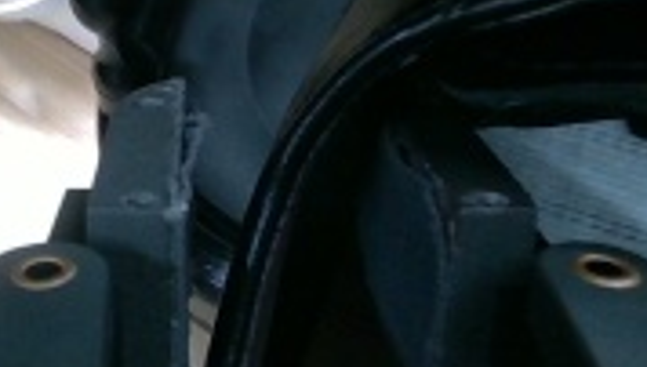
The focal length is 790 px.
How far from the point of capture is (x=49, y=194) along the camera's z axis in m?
0.30

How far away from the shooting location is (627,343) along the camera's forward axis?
0.224 ft

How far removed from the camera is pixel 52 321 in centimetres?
6.5

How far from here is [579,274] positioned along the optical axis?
0.08 meters

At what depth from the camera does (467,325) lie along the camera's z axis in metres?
0.08

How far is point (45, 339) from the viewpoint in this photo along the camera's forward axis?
0.06 meters

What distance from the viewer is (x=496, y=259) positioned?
0.08 metres

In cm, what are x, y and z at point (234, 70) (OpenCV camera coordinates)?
(-2.2, -2.8, 19.4)

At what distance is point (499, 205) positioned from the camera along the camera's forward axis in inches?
3.10

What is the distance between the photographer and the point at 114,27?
0.16 meters

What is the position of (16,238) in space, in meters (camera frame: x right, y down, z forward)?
(-0.115, 0.021, 0.286)
